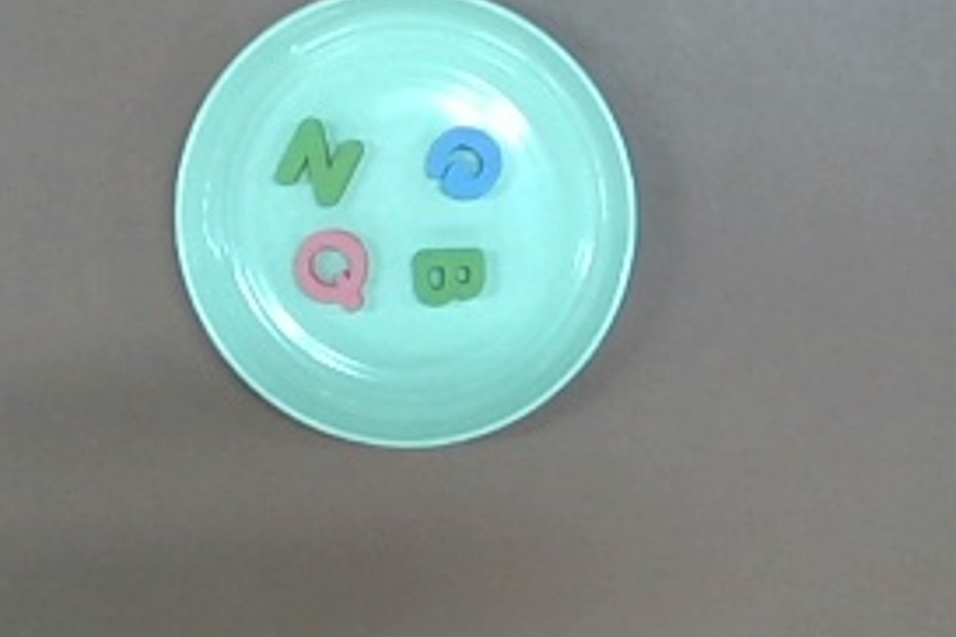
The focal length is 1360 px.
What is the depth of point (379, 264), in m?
0.607
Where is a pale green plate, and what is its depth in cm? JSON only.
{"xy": [407, 201], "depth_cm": 60.4}
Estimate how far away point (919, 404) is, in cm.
61.5
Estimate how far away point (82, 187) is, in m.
0.607
